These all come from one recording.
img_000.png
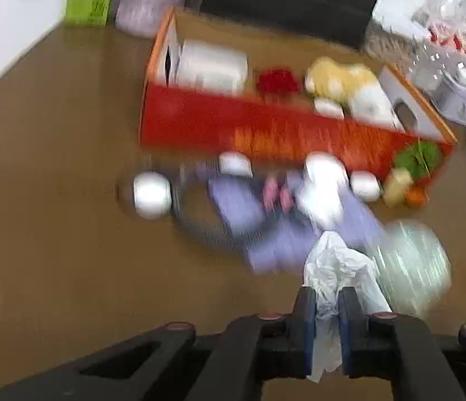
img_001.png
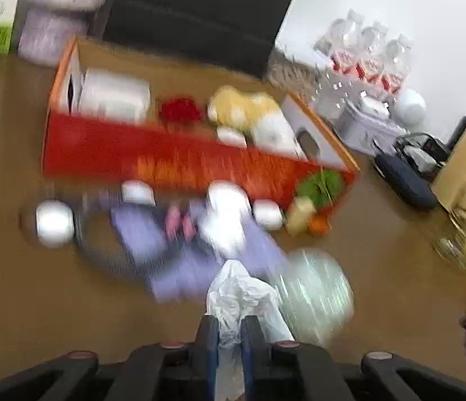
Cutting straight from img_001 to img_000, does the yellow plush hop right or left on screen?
Right
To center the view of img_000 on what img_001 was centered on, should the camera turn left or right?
Right
